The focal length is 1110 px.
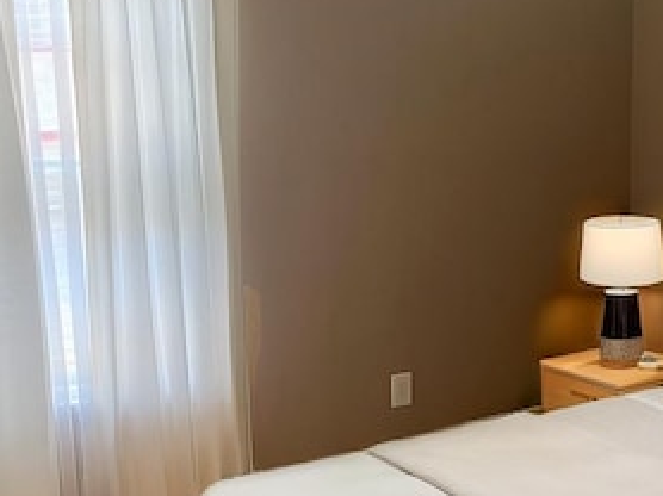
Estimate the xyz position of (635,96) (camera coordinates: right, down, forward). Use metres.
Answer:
(1.32, -0.66, 4.66)

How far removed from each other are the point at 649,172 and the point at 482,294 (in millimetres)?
910

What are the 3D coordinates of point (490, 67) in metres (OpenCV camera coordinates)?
(0.64, -0.73, 4.41)

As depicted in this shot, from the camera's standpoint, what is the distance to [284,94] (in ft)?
13.3

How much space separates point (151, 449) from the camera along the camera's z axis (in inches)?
156

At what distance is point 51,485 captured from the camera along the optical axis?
3824 mm

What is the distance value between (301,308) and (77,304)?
2.68 feet

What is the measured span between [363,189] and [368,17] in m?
0.65

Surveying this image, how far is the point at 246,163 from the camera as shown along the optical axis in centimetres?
402

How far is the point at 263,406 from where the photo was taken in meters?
4.18

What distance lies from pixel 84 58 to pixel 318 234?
1.05m

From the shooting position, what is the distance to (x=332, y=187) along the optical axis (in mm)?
4178

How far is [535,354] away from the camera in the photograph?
4690mm

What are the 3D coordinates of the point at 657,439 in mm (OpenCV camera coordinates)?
(987, 586, 3288)

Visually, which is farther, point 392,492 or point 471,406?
point 471,406

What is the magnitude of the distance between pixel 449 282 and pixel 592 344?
845 millimetres

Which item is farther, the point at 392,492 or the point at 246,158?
the point at 246,158

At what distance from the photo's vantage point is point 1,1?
3555mm

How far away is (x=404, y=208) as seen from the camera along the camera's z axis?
4318mm

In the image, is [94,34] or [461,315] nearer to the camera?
[94,34]

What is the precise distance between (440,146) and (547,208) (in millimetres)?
586

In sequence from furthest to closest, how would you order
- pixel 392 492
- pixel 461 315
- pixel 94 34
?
1. pixel 461 315
2. pixel 94 34
3. pixel 392 492

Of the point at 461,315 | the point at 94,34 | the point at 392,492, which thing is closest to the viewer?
the point at 392,492
